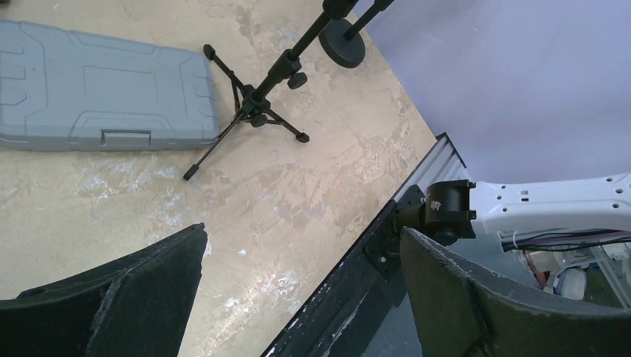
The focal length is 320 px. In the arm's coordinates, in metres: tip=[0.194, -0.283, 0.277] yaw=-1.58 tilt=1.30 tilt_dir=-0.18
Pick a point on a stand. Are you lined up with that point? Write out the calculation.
Stand: at (253, 108)
Where the gripper would land if lowered vertically: (180, 282)
Gap right in the image ≈ 0.035 m
Gap up in the image ≈ 0.202 m
Image right, in the arm's axes = (cos(yaw), sin(yaw)) = (cos(-1.58), sin(-1.58)) = (-0.009, -1.000)
Image up, in the arm's axes = (-sin(yaw), cos(yaw)) = (1.000, -0.009)
Move = gap right * image right + gap up * image up = 0.035 * (-0.009, -1.000) + 0.202 * (1.000, -0.009) = (0.202, -0.037) m
Goal = tip + move = (0.194, -0.283) + (0.202, -0.037) = (0.396, -0.320) m
Distance to move = sqrt(0.202^2 + (-0.037)^2) = 0.205 m
Lined up (within 0.02 m)? 0.205 >= 0.02, so no
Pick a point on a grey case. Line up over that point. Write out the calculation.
Grey case: at (101, 93)
Where the gripper would land if lowered vertically: (180, 282)
Gap right in the image ≈ -0.117 m
Gap up in the image ≈ 0.169 m
Image right, in the arm's axes = (cos(yaw), sin(yaw)) = (cos(-1.58), sin(-1.58)) = (-0.009, -1.000)
Image up, in the arm's axes = (-sin(yaw), cos(yaw)) = (1.000, -0.009)
Move = gap right * image right + gap up * image up = -0.117 * (-0.009, -1.000) + 0.169 * (1.000, -0.009) = (0.170, 0.115) m
Goal = tip + move = (0.194, -0.283) + (0.170, 0.115) = (0.364, -0.168) m
Distance to move = sqrt(0.170^2 + 0.115^2) = 0.205 m
Already lined up (within 0.02 m)? 0.205 >= 0.02, so no
